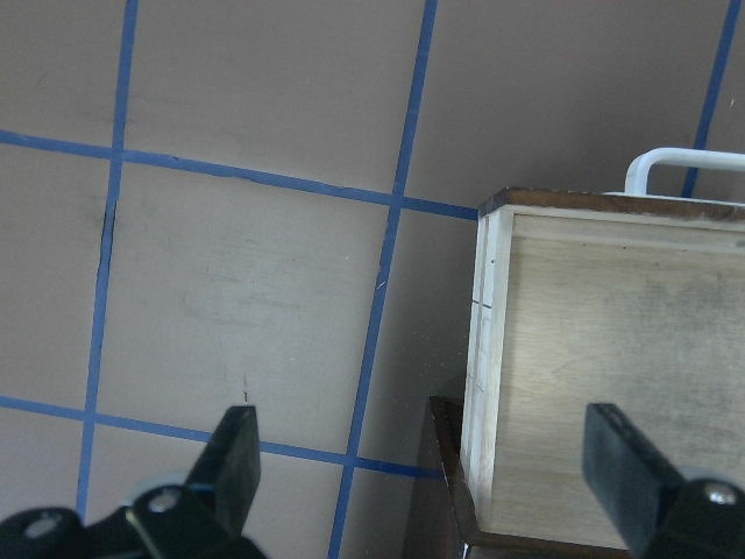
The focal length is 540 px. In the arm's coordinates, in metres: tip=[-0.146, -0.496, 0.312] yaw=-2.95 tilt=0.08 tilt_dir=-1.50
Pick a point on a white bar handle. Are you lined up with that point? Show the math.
White bar handle: pixel (671, 156)
Where the gripper would land: (400, 275)
Error right in the picture ≈ 0.178 m
Error up in the picture ≈ 0.090 m
Picture right, in the arm's axes = (cos(yaw), sin(yaw)) = (cos(-2.95), sin(-2.95)) = (-0.982, -0.190)
Picture up, in the arm's axes = (-sin(yaw), cos(yaw)) = (0.190, -0.982)
Move = error right × picture right + error up × picture up = 0.178 × (-0.982, -0.190) + 0.090 × (0.190, -0.982) = (-0.158, -0.122) m
Goal = tip + move = (-0.146, -0.496) + (-0.158, -0.122) = (-0.304, -0.618) m
Length of the move = √((-0.158)² + (-0.122)²) = 0.200 m
Lined up (within 0.02 m)? 0.200 ≥ 0.02, so no
